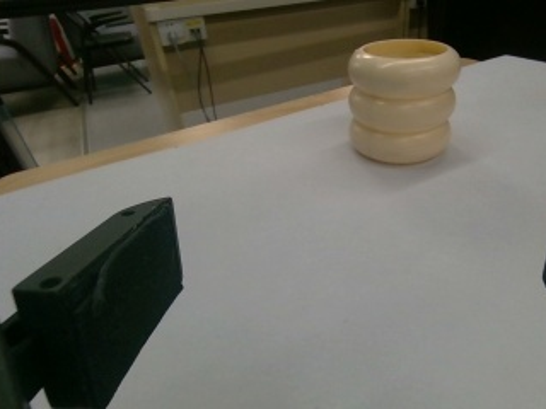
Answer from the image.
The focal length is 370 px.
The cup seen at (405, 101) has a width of 0.10 meters.
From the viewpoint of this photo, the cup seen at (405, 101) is 0.33 meters away.
